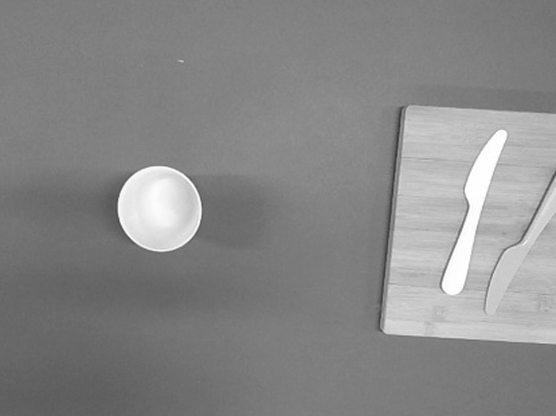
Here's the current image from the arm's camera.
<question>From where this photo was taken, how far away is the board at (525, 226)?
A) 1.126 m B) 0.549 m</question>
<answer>B</answer>
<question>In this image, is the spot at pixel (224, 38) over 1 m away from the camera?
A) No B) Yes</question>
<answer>A</answer>
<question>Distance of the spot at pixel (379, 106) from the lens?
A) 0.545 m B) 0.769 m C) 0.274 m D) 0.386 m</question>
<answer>A</answer>
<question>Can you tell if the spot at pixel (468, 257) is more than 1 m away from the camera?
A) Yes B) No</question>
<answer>B</answer>
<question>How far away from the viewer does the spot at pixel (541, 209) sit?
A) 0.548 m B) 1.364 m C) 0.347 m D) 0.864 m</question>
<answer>A</answer>
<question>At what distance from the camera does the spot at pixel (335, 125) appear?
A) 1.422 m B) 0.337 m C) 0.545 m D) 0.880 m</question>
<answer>C</answer>
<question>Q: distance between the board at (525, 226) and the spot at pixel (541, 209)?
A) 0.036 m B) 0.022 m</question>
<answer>B</answer>
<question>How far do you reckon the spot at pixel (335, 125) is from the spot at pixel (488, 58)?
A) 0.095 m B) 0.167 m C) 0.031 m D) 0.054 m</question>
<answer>B</answer>
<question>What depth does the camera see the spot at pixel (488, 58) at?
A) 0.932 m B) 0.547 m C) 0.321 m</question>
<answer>B</answer>
